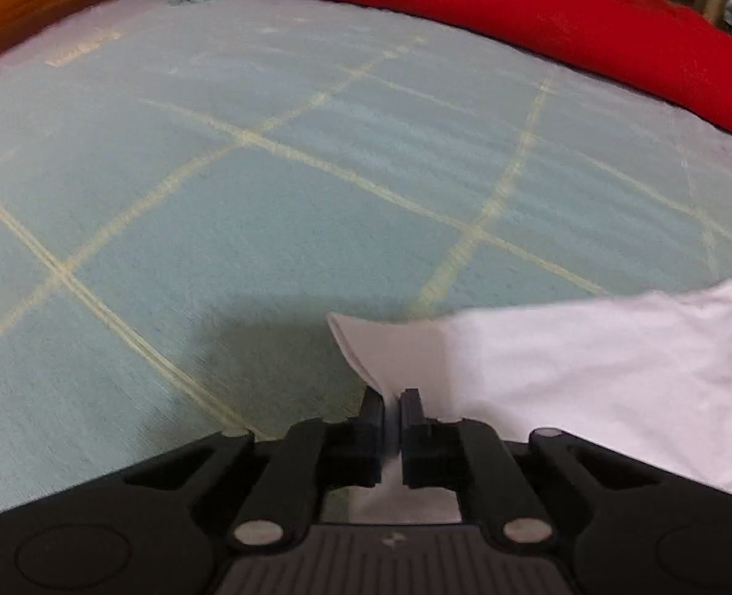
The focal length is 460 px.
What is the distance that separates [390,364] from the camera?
158 mm

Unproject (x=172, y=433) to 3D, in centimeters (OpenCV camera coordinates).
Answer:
(-6.6, 4.6, 14.1)

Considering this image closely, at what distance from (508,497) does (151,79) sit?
15.75 inches

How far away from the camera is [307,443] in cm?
9.1

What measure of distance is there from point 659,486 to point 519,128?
307mm

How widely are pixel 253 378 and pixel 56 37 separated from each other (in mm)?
621

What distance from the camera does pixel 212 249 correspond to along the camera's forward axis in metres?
0.200

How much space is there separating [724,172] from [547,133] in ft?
0.703

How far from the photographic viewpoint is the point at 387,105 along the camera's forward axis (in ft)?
1.034

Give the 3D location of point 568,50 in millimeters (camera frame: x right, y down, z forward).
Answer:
(237, -295, 449)

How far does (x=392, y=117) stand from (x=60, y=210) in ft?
0.733

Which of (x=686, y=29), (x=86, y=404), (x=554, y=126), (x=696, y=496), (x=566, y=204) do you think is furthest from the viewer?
(x=686, y=29)

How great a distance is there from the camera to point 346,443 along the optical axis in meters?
0.101

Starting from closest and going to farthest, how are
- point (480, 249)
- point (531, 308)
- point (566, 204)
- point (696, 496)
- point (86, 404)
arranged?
point (696, 496) < point (86, 404) < point (531, 308) < point (480, 249) < point (566, 204)

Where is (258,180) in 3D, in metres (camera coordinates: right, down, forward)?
(-0.059, -0.062, 0.237)

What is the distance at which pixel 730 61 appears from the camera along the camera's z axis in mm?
386

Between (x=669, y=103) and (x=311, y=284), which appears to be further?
(x=669, y=103)

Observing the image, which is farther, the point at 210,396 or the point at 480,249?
the point at 480,249

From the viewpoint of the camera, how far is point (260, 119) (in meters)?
0.286

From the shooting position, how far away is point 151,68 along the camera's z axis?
348mm

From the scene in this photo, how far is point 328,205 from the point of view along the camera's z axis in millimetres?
229

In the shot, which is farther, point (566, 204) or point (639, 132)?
point (639, 132)

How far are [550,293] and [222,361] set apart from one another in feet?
0.479
